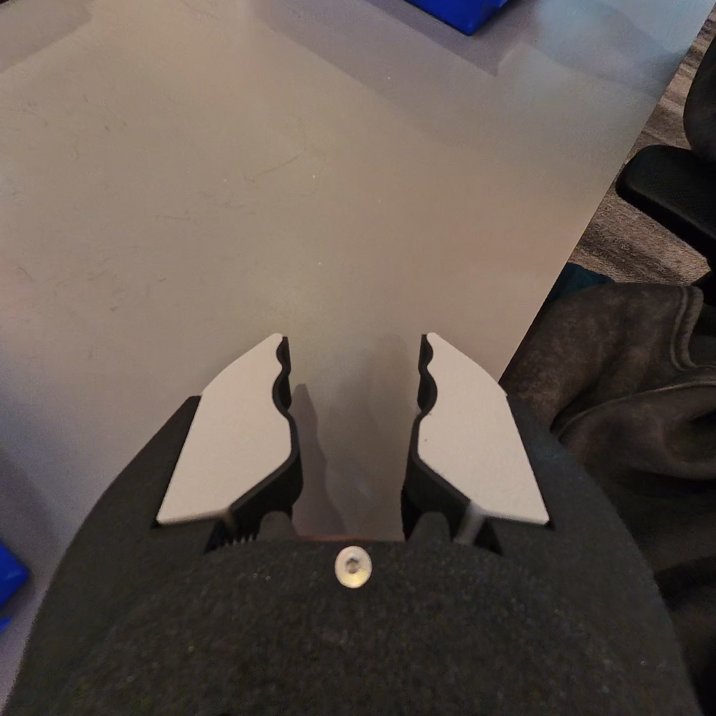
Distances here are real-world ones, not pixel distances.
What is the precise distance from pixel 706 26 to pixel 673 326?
8.658 ft

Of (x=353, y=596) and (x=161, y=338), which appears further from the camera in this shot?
(x=161, y=338)

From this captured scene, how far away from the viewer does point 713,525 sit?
0.163m

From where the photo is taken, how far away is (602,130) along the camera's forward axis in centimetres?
24.6

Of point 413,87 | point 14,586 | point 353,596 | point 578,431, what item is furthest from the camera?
point 413,87

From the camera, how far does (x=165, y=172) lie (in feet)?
0.680

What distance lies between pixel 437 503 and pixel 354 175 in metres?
0.223

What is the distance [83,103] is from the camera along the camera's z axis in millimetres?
220

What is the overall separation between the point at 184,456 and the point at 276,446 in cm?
2.1

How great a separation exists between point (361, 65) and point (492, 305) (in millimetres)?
235

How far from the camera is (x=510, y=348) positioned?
0.186 metres

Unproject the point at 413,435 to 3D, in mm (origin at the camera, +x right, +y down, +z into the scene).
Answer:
(14, 20, 78)

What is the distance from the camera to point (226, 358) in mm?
173

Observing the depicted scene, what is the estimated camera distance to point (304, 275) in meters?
0.191

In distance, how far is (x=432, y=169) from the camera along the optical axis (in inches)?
8.79

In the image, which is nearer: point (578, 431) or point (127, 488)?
point (127, 488)

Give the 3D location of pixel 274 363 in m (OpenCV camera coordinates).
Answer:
(-0.029, 0.002, 0.105)

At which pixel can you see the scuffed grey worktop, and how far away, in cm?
(232, 194), 20.6 cm
